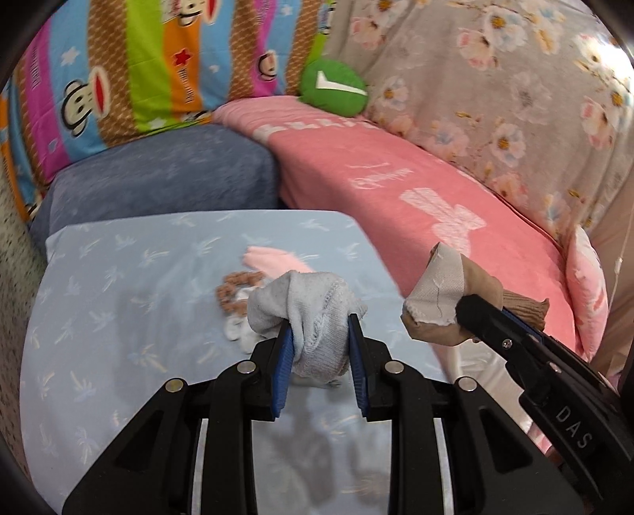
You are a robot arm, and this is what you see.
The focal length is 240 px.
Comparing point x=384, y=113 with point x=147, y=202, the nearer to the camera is point x=147, y=202.
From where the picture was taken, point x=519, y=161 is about 0.68 m away.
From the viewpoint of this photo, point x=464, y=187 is 0.76 m away.
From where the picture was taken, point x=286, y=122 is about 0.76 m away.
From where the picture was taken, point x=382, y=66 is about 0.87 m away.
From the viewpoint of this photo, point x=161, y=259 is 0.33 m away.
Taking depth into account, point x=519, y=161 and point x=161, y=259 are 1.17 m apart.
